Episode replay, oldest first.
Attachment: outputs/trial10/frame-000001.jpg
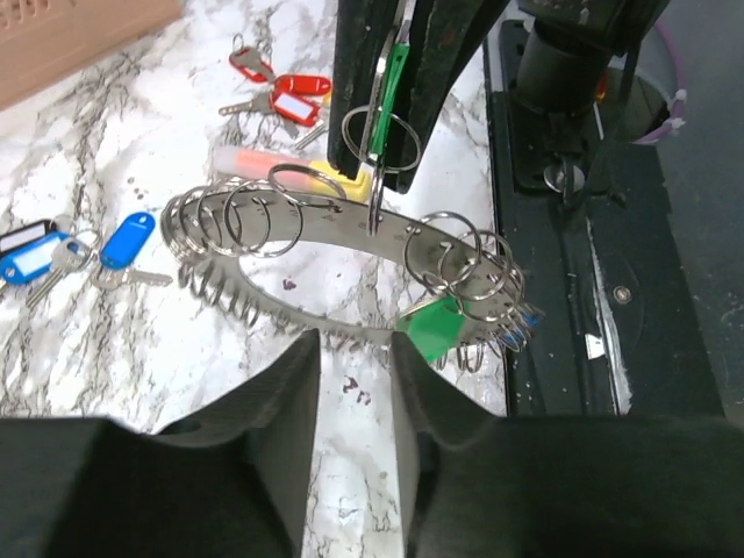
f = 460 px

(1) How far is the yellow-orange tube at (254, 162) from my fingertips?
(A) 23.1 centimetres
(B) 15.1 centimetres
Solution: (A)
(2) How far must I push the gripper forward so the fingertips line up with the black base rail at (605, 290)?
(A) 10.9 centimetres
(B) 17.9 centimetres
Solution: (A)
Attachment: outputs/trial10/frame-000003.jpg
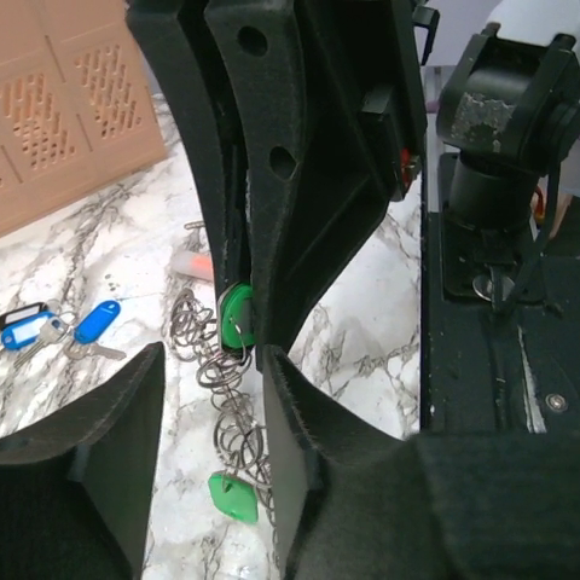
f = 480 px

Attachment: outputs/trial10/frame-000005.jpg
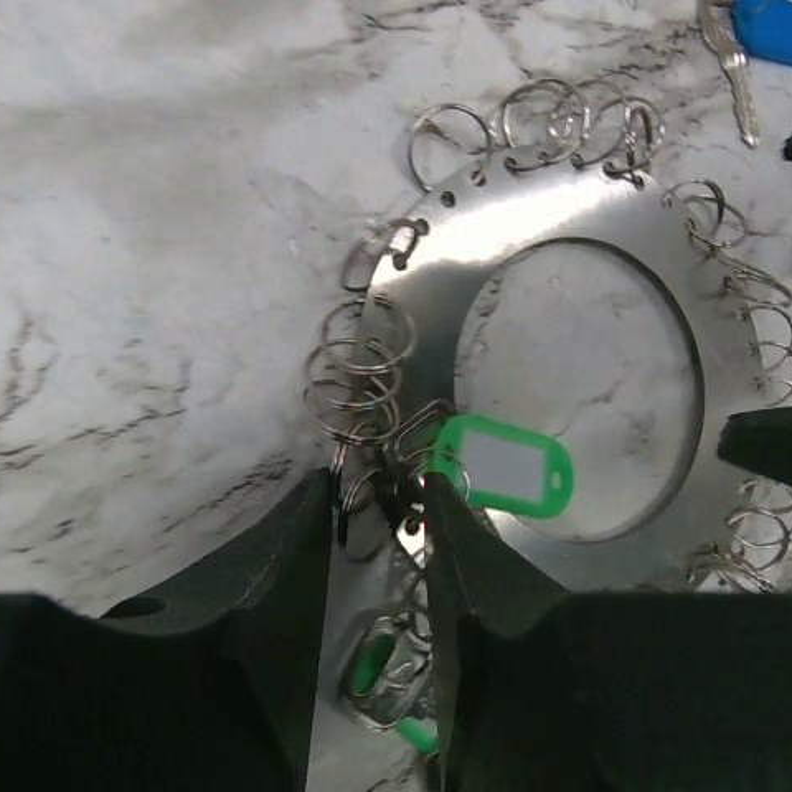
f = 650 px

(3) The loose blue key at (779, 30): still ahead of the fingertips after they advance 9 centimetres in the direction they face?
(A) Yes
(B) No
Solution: (A)
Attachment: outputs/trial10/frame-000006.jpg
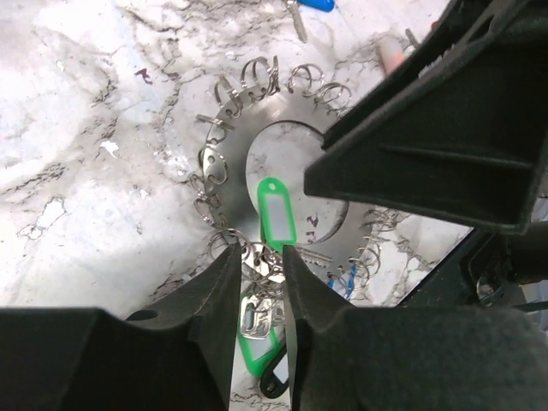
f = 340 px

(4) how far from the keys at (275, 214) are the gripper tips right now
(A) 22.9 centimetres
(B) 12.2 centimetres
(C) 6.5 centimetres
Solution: (C)
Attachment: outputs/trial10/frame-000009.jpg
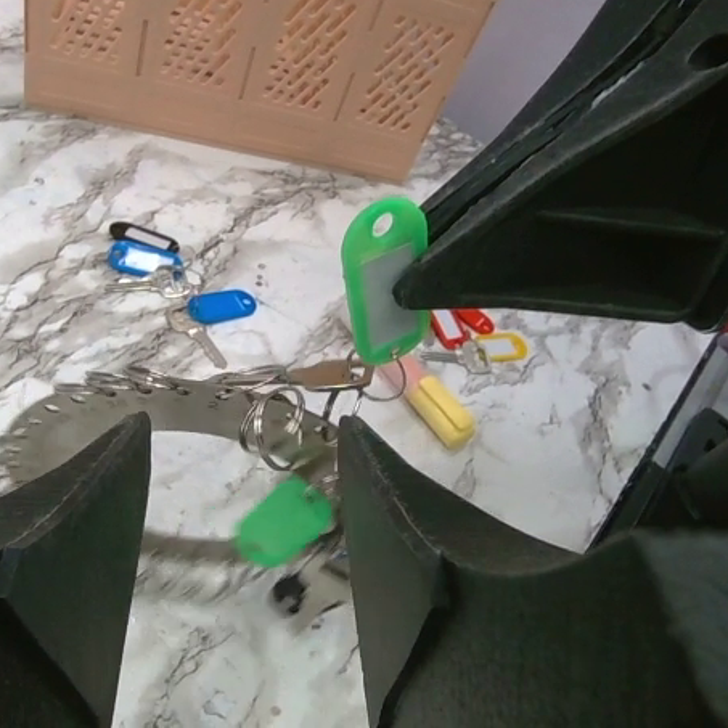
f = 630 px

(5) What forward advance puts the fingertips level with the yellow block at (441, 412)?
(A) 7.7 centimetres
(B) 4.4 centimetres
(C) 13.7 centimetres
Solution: (C)
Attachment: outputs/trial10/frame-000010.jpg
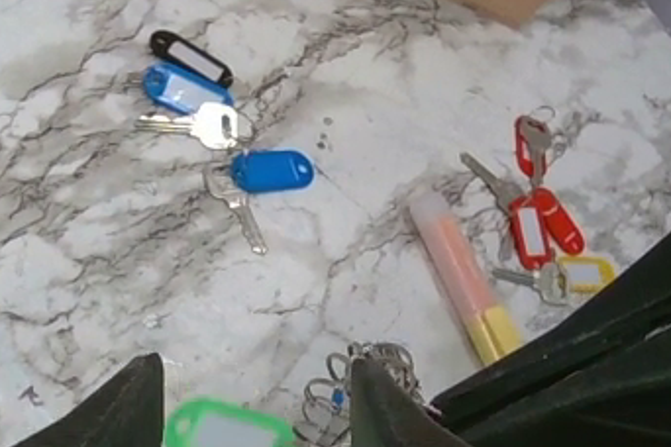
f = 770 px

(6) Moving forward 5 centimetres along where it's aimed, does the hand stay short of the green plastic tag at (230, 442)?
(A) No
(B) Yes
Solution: (B)
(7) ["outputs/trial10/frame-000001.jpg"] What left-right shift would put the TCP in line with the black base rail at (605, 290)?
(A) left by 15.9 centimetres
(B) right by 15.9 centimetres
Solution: (B)
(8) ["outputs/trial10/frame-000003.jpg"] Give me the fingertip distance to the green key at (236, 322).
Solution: 1.6 centimetres
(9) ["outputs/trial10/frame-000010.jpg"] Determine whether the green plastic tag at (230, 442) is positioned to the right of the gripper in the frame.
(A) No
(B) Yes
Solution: (A)
